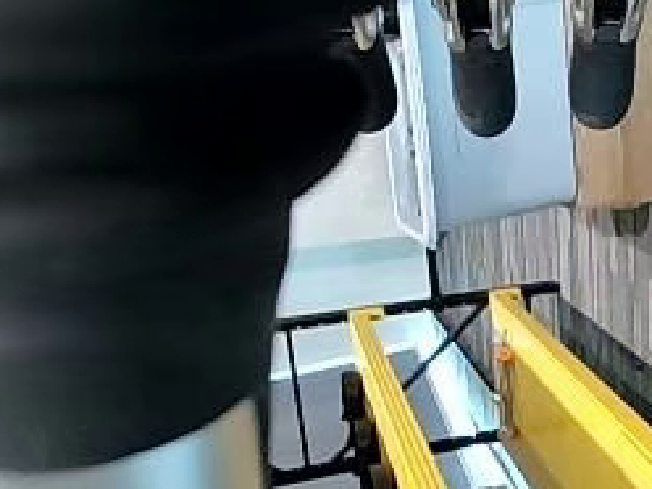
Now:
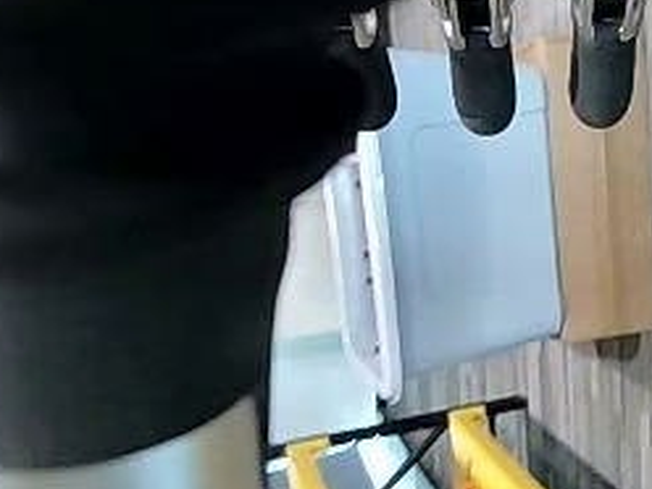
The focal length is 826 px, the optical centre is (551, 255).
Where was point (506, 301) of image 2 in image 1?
[528, 171]
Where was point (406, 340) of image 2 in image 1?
[441, 202]
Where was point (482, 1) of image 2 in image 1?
on the gripper
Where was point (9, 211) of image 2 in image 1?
on the gripper
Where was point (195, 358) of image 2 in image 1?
on the gripper
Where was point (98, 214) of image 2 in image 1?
on the gripper
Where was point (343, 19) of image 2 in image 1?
on the gripper
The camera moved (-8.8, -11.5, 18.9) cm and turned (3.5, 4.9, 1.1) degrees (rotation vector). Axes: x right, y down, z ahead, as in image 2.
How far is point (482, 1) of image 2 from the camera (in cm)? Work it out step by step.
Match in image 1: it moves with the camera, so can't triangulate
Estimated depth ≈ 15.3 cm
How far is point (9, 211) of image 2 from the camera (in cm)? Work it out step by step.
Match in image 1: it moves with the camera, so can't triangulate
Estimated depth ≈ 5.1 cm
